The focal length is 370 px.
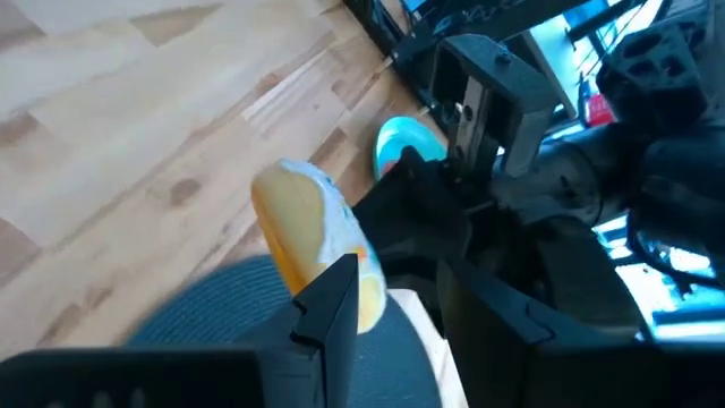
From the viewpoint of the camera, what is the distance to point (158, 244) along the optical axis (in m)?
0.301

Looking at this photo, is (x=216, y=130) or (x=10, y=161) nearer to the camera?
(x=10, y=161)

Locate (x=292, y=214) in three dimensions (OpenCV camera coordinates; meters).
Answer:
(-0.026, 0.003, 0.127)

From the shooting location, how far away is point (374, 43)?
639mm

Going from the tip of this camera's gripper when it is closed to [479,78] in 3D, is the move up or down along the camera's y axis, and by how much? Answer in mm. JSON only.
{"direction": "up", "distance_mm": 65}

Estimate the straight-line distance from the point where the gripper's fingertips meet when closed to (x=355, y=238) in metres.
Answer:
0.030

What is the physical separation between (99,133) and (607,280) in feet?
1.186

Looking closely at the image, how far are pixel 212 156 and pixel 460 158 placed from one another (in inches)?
10.80

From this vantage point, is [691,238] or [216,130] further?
[216,130]

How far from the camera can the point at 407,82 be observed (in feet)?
2.161

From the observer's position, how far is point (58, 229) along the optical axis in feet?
0.850

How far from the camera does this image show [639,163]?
18.9cm

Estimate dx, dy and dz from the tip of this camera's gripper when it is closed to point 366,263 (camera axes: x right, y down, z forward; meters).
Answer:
(-0.012, 0.003, 0.027)

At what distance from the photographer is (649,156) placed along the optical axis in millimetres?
183

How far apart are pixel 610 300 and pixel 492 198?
0.063 metres

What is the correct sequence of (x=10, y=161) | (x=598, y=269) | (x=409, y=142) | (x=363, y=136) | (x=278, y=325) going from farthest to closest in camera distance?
1. (x=409, y=142)
2. (x=363, y=136)
3. (x=10, y=161)
4. (x=598, y=269)
5. (x=278, y=325)

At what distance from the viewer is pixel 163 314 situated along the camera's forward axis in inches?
11.22

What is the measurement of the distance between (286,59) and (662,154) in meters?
0.421

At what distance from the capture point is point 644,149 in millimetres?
196

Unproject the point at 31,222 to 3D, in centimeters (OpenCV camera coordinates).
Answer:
(-23.1, 1.1, 25.1)

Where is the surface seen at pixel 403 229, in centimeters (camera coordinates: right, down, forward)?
(1.6, 1.1, 17.4)

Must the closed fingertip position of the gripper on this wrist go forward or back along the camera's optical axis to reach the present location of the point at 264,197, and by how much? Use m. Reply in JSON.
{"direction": "forward", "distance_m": 0.022}

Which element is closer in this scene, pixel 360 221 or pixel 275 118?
pixel 360 221

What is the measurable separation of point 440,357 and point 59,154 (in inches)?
18.02

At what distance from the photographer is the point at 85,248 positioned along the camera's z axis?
0.266 metres

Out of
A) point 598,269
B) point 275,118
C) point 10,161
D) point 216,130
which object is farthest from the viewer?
point 275,118

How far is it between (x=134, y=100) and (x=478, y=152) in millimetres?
312
